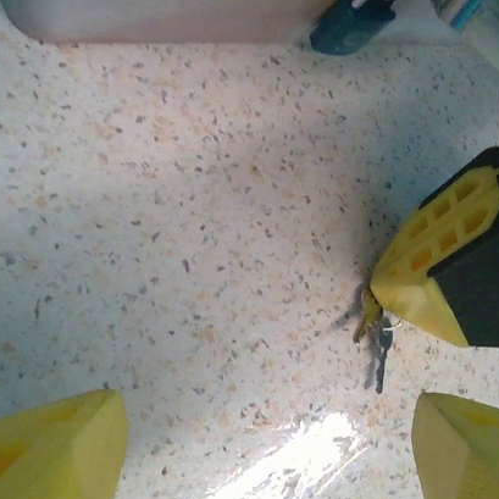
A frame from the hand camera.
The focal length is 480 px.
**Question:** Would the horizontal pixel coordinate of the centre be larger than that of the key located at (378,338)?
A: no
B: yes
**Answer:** A

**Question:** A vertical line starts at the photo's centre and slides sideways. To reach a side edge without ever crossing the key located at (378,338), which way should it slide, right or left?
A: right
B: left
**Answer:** B

